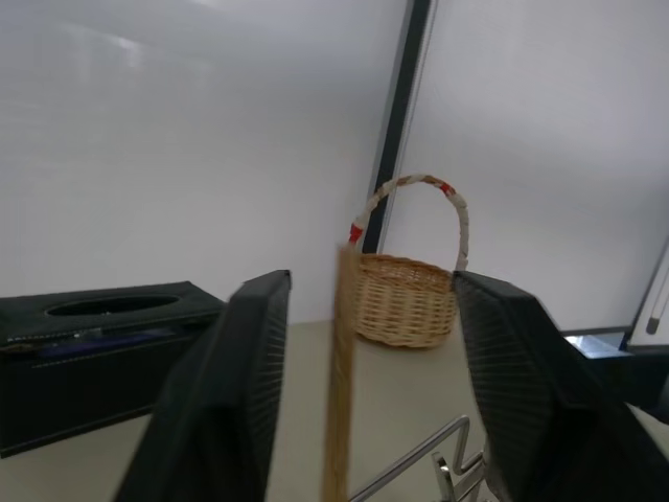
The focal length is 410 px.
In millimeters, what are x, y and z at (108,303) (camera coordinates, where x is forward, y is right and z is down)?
(414, -226, 49)

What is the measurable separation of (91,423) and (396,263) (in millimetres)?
528

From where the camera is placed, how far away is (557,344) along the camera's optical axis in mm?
67

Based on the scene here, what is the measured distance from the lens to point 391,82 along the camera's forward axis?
870mm

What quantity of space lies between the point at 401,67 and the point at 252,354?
35.54 inches

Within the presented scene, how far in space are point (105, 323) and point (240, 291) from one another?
346 millimetres

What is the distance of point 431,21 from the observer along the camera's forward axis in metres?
0.831

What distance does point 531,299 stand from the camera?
7.9cm

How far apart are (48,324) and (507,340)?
0.395 metres

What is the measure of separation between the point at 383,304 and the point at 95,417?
1.219 ft

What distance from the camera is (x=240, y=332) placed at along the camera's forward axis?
0.068 metres

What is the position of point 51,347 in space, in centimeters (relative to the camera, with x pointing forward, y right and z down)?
(32.8, -22.4, 7.4)

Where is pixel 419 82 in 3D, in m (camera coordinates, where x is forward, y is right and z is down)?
(0.865, 0.180, -0.363)

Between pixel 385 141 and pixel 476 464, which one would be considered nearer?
pixel 476 464

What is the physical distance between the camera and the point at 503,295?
0.079m

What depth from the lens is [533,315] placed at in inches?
2.87

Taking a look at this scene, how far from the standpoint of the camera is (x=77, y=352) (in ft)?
1.106

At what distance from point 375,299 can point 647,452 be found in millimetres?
541

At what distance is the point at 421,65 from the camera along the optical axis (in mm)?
856
